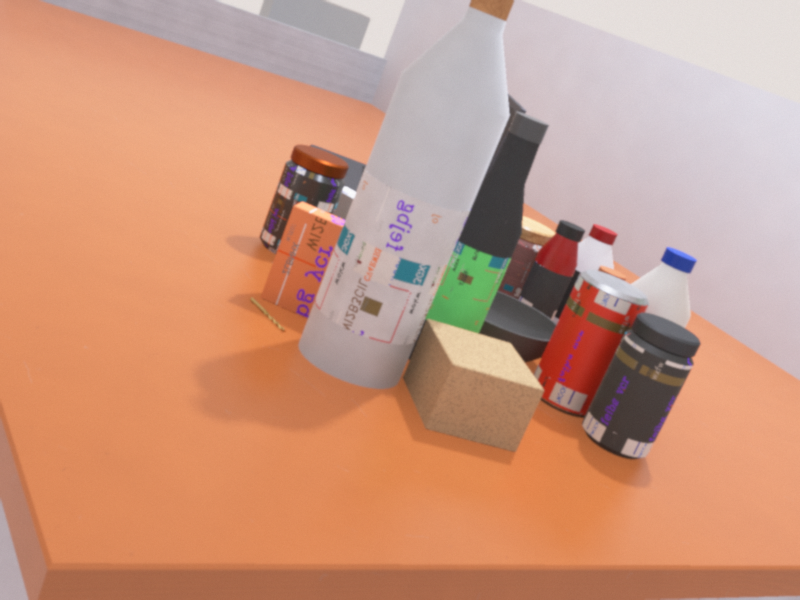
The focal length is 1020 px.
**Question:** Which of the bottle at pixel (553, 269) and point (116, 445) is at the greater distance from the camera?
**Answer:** the bottle at pixel (553, 269)

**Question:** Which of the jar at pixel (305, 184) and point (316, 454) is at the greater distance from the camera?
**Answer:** the jar at pixel (305, 184)

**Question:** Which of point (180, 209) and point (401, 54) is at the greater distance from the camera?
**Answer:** point (401, 54)

